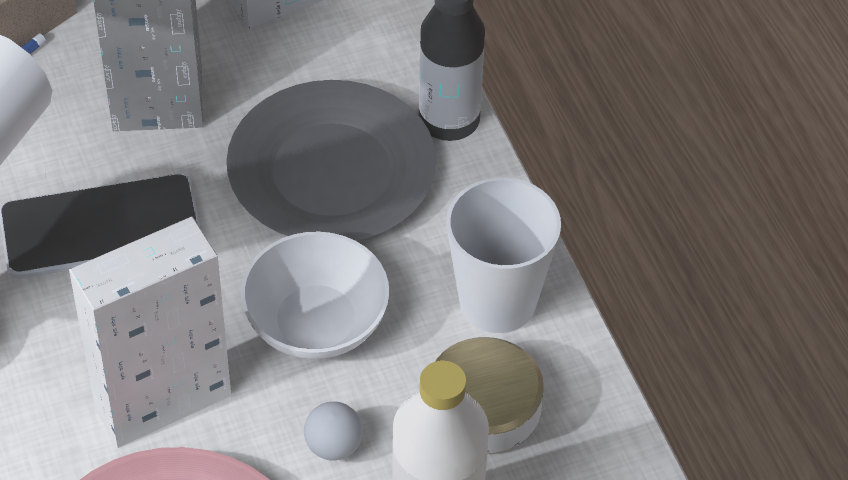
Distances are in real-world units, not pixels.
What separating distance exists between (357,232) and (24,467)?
0.32m

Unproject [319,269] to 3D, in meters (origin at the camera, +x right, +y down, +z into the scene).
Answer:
(-0.081, 0.023, 1.740)

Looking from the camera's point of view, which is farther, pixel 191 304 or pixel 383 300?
pixel 383 300

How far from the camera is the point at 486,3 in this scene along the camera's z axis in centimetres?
311.2

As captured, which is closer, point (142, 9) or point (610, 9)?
point (142, 9)

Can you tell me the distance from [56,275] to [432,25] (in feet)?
1.15

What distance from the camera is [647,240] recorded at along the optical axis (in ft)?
9.42

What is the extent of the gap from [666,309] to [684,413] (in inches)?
6.02

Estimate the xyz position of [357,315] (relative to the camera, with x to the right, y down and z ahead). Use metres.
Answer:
(-0.051, 0.058, 1.722)

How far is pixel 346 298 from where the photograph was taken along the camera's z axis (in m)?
1.73

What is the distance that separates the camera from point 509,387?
165.1 cm

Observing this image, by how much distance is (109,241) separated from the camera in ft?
5.76

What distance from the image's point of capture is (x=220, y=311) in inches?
62.72

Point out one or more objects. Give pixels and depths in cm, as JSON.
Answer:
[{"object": "plate", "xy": [331, 160], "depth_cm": 181.5}, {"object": "phone", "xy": [89, 222], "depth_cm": 176.8}]

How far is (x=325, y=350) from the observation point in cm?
166.3

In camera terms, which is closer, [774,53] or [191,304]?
[191,304]

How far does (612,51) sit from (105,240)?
1.42 metres

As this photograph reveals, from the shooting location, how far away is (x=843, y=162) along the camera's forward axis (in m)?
2.95
